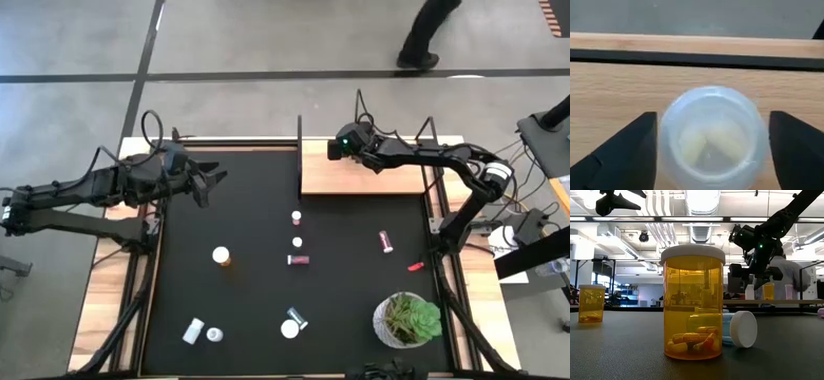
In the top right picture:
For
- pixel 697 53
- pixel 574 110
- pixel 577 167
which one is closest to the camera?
pixel 577 167

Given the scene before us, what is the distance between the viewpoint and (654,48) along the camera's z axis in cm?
22.1

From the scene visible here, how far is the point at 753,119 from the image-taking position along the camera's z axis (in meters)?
0.104

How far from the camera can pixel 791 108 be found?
15.7 centimetres

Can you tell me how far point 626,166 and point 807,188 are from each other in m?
0.045

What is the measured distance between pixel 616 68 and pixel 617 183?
0.112 meters

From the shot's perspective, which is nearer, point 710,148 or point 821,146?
point 821,146

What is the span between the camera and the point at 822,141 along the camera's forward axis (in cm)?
8.3

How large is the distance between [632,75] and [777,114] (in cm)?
8.8

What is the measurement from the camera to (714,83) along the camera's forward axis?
0.163 m

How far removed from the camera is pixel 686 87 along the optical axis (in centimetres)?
16.3

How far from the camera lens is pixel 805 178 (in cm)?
8.3

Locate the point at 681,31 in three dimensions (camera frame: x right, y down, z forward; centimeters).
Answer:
(-5.7, -23.3, 118.9)

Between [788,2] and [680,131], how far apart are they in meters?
1.220

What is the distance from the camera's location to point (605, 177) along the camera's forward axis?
0.215 ft

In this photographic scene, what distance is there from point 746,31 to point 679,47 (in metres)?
0.996

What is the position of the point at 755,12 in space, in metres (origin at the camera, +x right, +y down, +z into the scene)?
(0.218, -0.307, 1.206)

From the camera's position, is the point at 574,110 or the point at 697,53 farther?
the point at 697,53

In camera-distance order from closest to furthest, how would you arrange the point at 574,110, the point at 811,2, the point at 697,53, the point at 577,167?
the point at 577,167, the point at 574,110, the point at 697,53, the point at 811,2

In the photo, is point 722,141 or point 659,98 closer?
point 722,141

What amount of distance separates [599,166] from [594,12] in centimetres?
126.9

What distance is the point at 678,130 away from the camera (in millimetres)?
102

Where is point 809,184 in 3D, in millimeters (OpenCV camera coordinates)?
(27, 22, 81)
